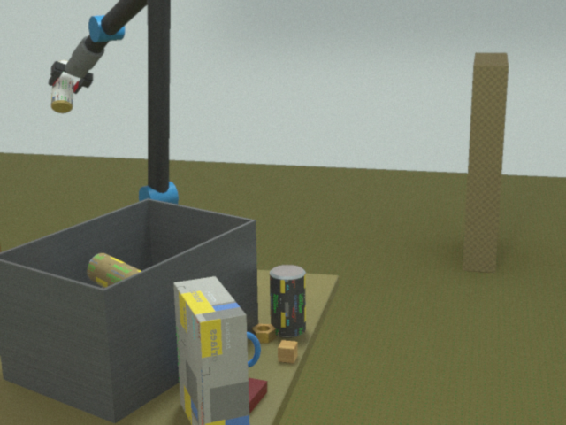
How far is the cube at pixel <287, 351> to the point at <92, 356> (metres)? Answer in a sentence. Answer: I'd say 0.35 m.
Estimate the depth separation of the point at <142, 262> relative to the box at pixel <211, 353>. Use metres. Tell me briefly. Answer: 0.51 m behind.
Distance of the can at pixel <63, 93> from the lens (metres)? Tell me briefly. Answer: 2.13 m, roughly.
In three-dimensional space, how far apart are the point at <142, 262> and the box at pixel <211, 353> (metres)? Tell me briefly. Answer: 0.54 m
